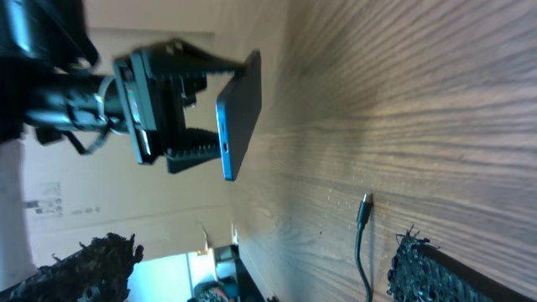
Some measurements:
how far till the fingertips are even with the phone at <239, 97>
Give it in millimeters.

About 154 millimeters

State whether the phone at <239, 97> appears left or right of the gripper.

Left

